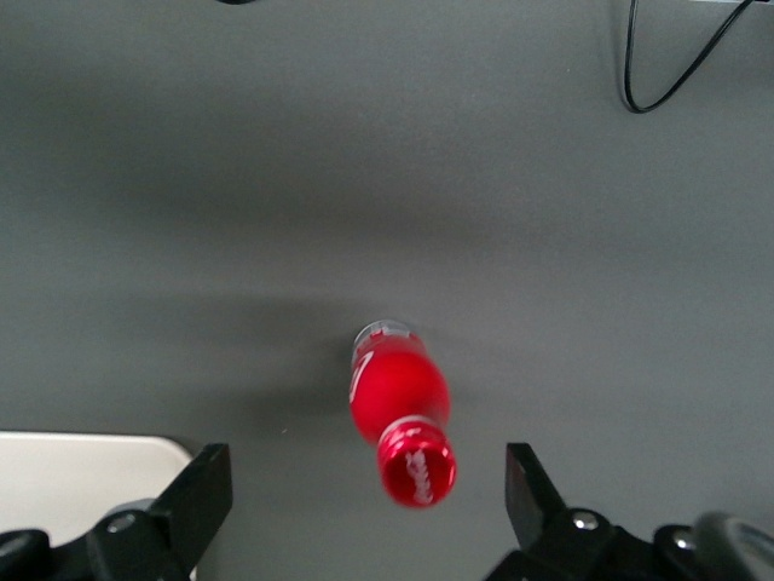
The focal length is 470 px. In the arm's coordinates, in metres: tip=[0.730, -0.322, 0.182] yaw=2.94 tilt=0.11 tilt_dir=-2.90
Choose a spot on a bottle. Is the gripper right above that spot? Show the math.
Bottle: at (399, 409)
Going straight down, the gripper lands at: (359, 391)
Error right in the image ≈ 0.016 m
Error up in the image ≈ -0.001 m
Image right, in the arm's axes = (cos(yaw), sin(yaw)) = (cos(2.94), sin(2.94)) = (-0.980, 0.200)
Image up, in the arm's axes = (-sin(yaw), cos(yaw)) = (-0.200, -0.980)
Move = error right × image right + error up × image up = 0.016 × (-0.980, 0.200) + (-0.001) × (-0.200, -0.980) = (-0.015, 0.004) m
New position = tip + move = (0.730, -0.322) + (-0.015, 0.004) = (0.715, -0.318) m
Distance to move = √((-0.015)² + 0.004²) = 0.016 m
Lined up (within 0.02 m)? 0.016 < 0.02, so yes
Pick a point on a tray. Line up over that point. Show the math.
Tray: at (86, 472)
Going straight down, the gripper lands at: (359, 391)
Error right in the image ≈ -0.195 m
Error up in the image ≈ -0.088 m
Image right, in the arm's axes = (cos(yaw), sin(yaw)) = (cos(2.94), sin(2.94)) = (-0.980, 0.200)
Image up, in the arm's axes = (-sin(yaw), cos(yaw)) = (-0.200, -0.980)
Move = error right × image right + error up × image up = -0.195 × (-0.980, 0.200) + (-0.088) × (-0.200, -0.980) = (0.209, 0.047) m
New position = tip + move = (0.730, -0.322) + (0.209, 0.047) = (0.939, -0.275) m
Distance to move = √(0.209² + 0.047²) = 0.214 m
Lined up before moving (within 0.02 m)? 0.214 ≥ 0.02, so no
